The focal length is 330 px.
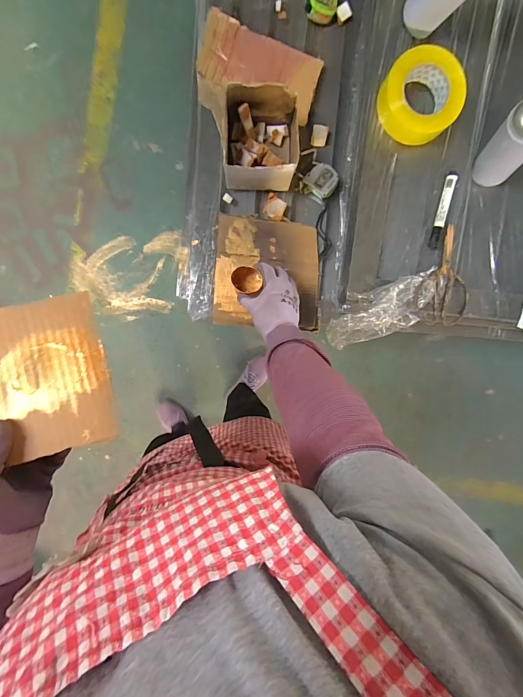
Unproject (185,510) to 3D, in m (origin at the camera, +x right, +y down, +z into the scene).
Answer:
(-0.059, 0.125, 0.254)

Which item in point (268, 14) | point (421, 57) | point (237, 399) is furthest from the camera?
point (237, 399)

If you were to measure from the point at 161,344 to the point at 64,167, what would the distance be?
763 millimetres

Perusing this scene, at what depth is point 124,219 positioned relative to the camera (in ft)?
4.184

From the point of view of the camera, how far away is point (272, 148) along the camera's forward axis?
26.17 inches

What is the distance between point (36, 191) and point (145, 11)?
741 mm

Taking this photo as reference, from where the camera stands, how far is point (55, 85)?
1.262 m

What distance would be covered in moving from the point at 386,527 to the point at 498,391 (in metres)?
1.506

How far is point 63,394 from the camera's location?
0.328 meters

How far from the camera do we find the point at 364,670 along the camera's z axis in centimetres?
15.3

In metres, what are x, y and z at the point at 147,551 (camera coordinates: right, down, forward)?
(-0.081, 0.144, 0.233)

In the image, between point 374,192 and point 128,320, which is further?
point 128,320

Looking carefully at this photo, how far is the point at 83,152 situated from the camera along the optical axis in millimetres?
1250

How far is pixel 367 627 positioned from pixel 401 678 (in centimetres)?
2.2

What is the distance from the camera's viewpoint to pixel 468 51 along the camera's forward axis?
0.580m

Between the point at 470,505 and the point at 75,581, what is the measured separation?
176.0 centimetres

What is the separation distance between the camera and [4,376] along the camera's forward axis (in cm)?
32.1

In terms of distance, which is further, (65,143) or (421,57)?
(65,143)

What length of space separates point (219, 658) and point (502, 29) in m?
0.955

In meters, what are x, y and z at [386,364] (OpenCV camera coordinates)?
(0.504, 0.064, 1.331)

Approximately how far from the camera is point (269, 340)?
0.560 metres

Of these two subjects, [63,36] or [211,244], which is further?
[63,36]

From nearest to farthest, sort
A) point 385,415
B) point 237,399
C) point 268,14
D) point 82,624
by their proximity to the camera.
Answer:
point 82,624 → point 268,14 → point 237,399 → point 385,415
